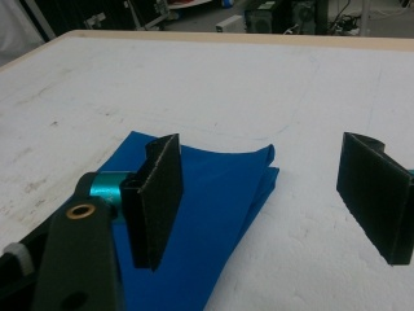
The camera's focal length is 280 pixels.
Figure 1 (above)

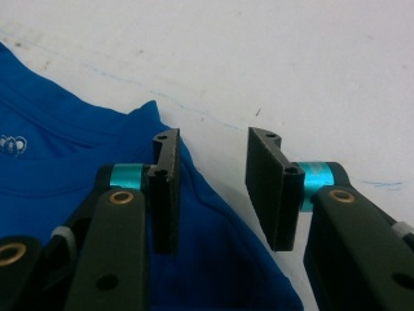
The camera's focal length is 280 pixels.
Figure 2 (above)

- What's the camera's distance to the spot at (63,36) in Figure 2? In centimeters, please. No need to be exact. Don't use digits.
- Seventeen centimetres
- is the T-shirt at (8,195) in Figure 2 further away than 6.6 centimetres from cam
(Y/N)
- Y
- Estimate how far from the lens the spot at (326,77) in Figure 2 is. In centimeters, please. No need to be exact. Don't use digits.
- Fourteen centimetres
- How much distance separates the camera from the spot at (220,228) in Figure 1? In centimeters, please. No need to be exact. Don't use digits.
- Twenty centimetres
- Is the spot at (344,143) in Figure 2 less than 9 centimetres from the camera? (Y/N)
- N
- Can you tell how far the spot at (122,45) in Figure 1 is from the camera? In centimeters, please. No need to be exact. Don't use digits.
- Fifty-five centimetres
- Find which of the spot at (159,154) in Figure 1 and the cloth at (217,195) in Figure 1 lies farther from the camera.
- The cloth at (217,195) in Figure 1
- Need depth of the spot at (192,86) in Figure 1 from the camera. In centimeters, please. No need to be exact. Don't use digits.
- Thirty-seven centimetres
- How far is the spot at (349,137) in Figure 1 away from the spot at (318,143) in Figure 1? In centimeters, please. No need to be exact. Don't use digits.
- Sixteen centimetres
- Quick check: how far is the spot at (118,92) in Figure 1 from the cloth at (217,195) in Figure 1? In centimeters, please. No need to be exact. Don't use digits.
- Twenty-six centimetres
